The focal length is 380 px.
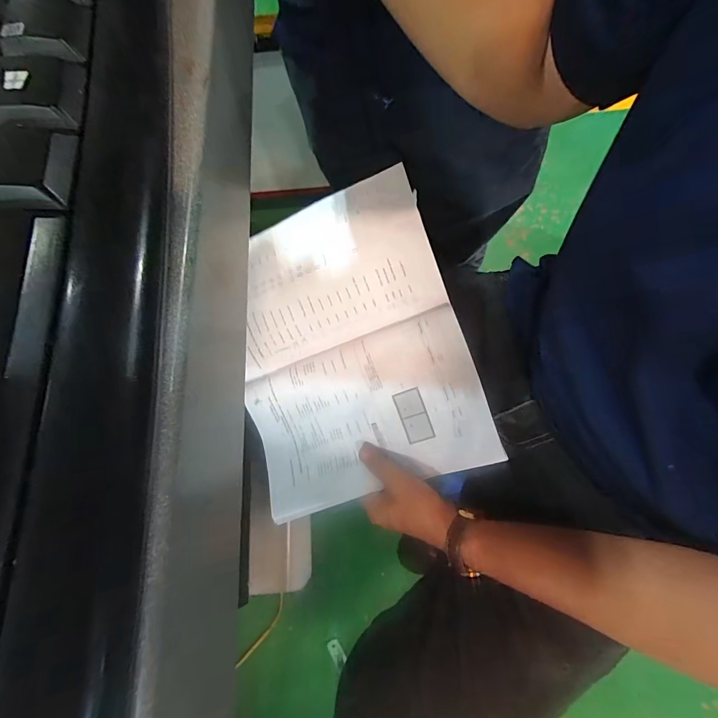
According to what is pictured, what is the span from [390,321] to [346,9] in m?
0.35

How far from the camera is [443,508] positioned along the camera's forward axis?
0.41 metres

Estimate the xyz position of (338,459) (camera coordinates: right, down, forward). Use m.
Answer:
(-0.027, 0.131, 0.491)

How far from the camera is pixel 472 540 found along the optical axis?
0.38 m

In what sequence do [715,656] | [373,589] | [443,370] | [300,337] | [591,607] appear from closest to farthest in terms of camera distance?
[715,656]
[591,607]
[443,370]
[300,337]
[373,589]

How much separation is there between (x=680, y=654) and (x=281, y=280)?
1.640 ft

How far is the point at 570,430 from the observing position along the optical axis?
36.5cm

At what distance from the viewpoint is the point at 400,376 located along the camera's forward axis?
462 millimetres

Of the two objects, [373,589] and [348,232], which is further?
[373,589]

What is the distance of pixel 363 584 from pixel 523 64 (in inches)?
44.72

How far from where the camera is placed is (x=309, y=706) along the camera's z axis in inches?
36.18

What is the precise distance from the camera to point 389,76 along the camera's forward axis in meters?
0.44

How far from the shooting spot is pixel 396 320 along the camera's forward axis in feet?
1.54

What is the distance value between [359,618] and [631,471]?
916 millimetres

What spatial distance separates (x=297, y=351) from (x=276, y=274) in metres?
0.10

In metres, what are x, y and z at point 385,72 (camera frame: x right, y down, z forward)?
(0.031, -0.334, 0.440)

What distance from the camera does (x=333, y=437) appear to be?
495mm

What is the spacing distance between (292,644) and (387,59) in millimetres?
1241

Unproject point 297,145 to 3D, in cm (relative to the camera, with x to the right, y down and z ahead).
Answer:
(-18.4, -64.0, 113.1)

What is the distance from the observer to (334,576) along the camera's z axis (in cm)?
105.8

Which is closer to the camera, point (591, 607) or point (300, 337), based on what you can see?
point (591, 607)

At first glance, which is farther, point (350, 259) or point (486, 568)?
point (350, 259)

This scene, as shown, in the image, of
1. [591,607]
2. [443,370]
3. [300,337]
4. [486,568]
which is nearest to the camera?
[591,607]
